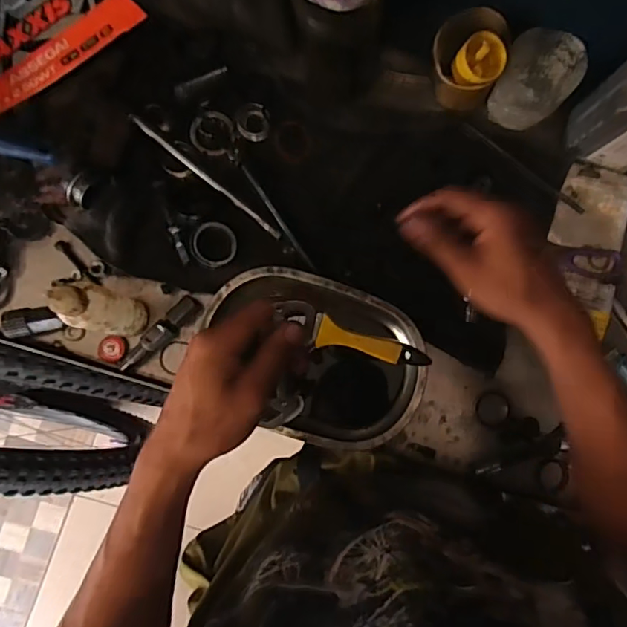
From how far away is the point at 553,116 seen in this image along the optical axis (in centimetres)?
52.2

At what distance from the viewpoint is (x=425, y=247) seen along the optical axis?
38.3 centimetres

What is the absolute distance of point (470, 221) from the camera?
0.360 meters

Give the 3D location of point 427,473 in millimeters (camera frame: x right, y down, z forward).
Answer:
(111, 152, 473)

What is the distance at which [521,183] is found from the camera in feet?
1.713

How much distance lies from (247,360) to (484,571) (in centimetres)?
21.0

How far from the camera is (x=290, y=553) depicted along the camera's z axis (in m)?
0.362

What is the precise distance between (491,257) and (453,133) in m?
0.239

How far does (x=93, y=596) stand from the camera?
36.0cm

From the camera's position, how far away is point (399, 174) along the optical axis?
535 mm

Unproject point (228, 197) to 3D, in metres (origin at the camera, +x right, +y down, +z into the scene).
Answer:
(-0.080, -0.117, 0.544)

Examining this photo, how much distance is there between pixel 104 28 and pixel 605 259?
548 mm

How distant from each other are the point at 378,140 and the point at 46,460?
26.68 inches

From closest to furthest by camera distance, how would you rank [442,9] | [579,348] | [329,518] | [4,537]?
[579,348], [329,518], [442,9], [4,537]

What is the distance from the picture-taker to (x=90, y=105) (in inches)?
21.04

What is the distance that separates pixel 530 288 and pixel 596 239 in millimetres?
265

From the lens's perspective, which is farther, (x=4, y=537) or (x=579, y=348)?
(x=4, y=537)

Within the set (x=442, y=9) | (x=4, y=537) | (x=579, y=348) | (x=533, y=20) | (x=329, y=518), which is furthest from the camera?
(x=4, y=537)

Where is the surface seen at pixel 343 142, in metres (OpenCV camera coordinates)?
(0.036, -0.178, 0.536)

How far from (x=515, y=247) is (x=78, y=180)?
15.59 inches

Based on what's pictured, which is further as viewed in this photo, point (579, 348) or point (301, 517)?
point (301, 517)

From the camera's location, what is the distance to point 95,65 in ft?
1.749

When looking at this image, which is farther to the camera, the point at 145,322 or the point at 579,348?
the point at 145,322
